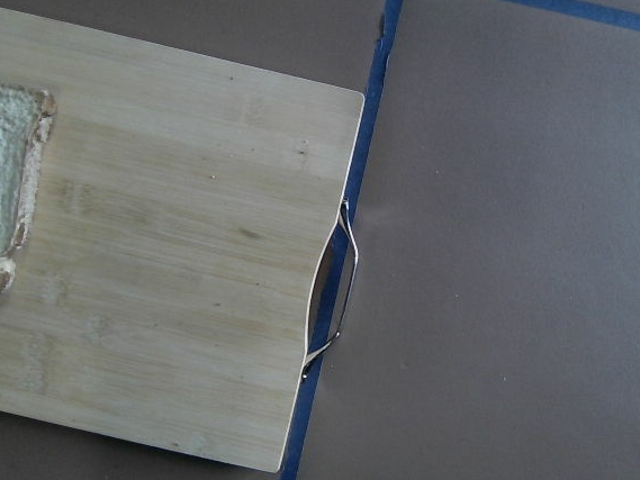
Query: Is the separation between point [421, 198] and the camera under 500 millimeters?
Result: yes
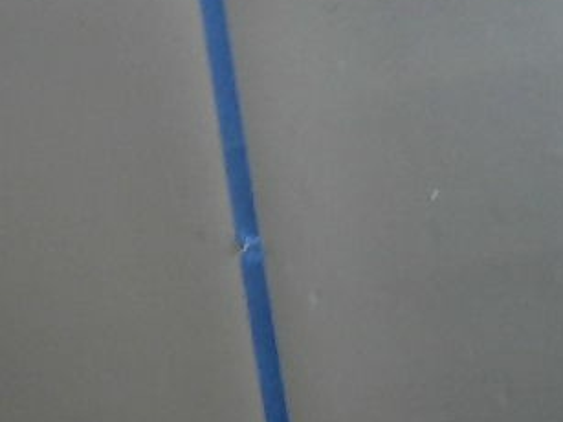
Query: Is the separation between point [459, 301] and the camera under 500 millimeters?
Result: yes
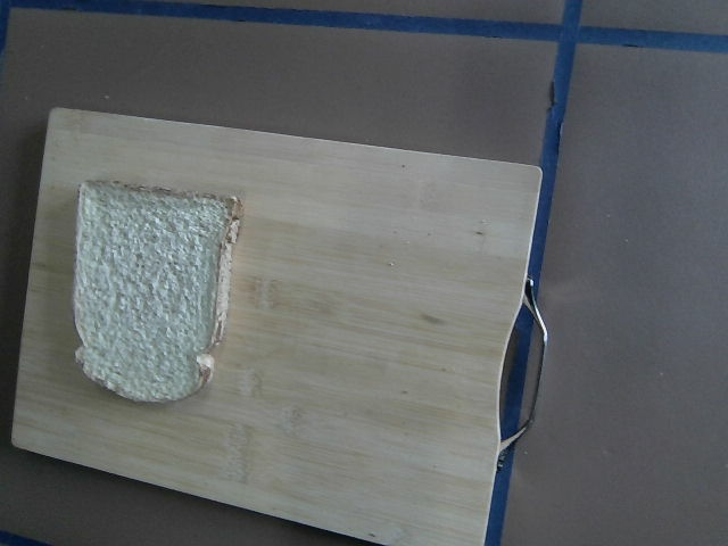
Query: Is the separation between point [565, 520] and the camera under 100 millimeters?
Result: no
